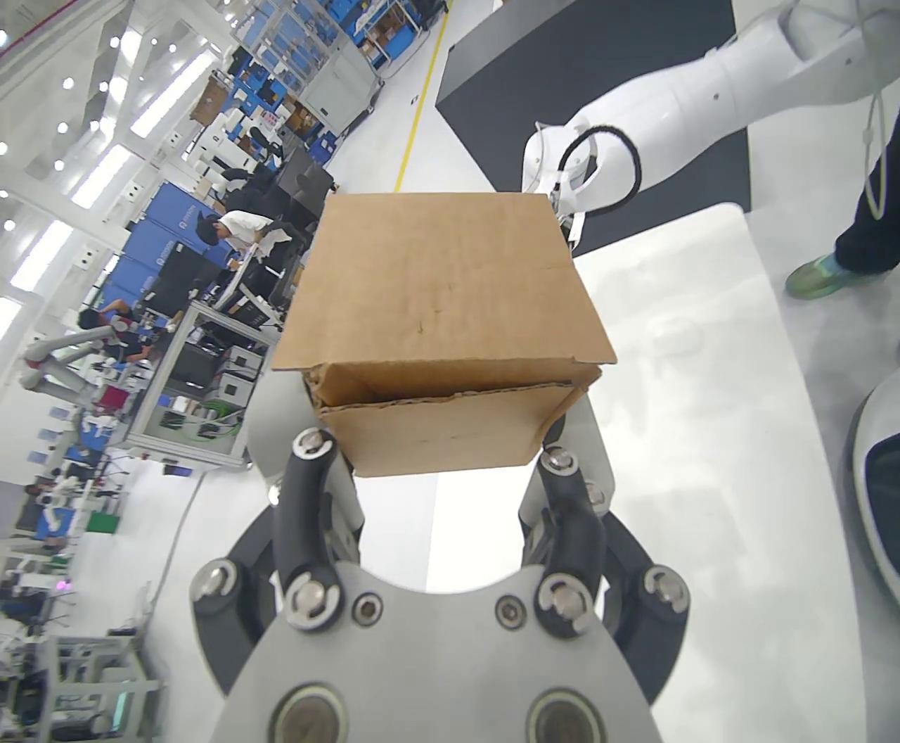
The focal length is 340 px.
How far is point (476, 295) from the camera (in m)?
0.095
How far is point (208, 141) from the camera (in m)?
3.592
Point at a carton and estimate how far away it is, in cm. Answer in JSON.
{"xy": [435, 310], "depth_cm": 9.1}
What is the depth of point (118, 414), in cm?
248.2
